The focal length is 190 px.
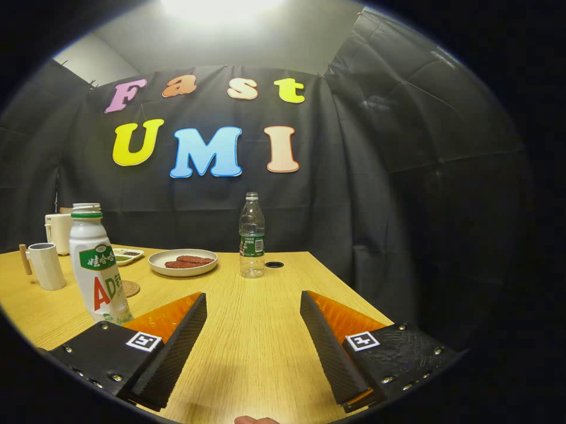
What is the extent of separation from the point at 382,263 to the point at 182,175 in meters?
1.026

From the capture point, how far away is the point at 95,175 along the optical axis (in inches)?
27.03

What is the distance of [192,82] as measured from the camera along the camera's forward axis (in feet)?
2.799

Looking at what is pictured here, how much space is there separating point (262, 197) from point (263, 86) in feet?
2.699

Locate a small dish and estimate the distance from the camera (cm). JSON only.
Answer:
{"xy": [127, 255], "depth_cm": 45.2}

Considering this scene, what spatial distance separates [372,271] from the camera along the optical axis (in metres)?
0.764

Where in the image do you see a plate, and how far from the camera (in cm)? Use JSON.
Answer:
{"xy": [183, 262], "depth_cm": 47.1}

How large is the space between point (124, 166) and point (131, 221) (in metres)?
0.344

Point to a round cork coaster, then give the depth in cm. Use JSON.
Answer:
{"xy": [131, 288], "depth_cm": 27.8}

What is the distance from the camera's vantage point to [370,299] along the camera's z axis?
2.434 feet

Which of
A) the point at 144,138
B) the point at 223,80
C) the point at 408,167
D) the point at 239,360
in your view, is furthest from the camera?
the point at 223,80

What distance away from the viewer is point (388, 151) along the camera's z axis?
0.722m

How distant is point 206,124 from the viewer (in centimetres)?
86.1

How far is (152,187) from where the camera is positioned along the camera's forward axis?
2.556 feet

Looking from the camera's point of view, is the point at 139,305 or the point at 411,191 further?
the point at 411,191

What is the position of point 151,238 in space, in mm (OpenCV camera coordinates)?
(-622, 141, 763)

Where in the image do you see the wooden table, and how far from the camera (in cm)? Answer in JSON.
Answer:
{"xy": [253, 329], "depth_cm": 21.6}

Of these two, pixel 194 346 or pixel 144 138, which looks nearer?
pixel 194 346

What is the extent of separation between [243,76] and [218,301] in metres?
1.370

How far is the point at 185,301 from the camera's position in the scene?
0.371 feet

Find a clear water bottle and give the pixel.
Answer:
[251, 235]

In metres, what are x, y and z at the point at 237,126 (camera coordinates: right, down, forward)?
(-0.220, -0.515, 0.901)

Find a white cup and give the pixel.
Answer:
[46, 265]
